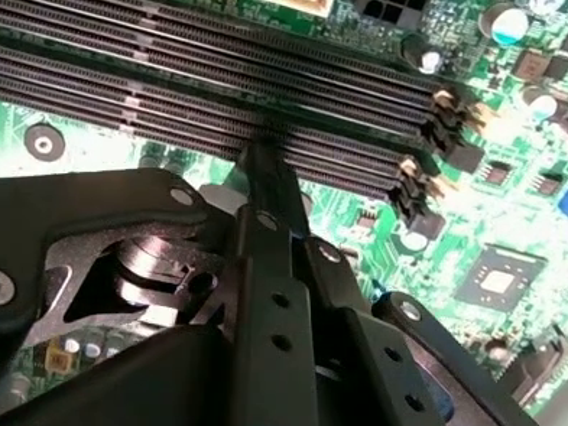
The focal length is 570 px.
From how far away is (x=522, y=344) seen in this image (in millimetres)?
207

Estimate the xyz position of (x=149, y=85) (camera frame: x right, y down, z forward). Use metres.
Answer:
(-0.035, -0.033, 0.145)

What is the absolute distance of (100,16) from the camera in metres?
0.134

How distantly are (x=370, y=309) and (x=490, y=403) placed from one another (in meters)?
0.028

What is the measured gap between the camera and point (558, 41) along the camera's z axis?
150 mm

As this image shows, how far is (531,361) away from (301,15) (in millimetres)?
139

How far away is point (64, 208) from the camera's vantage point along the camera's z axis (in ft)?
0.299

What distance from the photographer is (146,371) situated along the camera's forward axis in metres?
0.075

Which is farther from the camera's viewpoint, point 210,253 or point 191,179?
point 191,179

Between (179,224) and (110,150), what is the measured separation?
2.47 inches

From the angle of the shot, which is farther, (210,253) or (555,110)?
(555,110)

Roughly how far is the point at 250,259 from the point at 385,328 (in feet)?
0.087

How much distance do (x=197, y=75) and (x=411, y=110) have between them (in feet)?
0.181

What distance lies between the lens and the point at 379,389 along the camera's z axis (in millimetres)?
86

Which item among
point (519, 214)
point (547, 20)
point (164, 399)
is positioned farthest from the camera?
point (519, 214)

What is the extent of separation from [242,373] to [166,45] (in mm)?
93

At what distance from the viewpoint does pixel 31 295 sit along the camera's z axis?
72 mm

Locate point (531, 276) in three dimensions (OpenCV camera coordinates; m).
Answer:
(0.078, 0.020, 0.190)

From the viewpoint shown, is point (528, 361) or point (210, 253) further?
point (528, 361)

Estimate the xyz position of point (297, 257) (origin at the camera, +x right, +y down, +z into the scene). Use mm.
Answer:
(3, 10, 126)

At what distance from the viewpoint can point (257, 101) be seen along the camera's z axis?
154 mm

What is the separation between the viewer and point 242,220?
0.119m

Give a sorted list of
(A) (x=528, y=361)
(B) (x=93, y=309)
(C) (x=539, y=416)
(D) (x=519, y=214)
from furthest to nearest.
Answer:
(C) (x=539, y=416) > (A) (x=528, y=361) > (D) (x=519, y=214) > (B) (x=93, y=309)
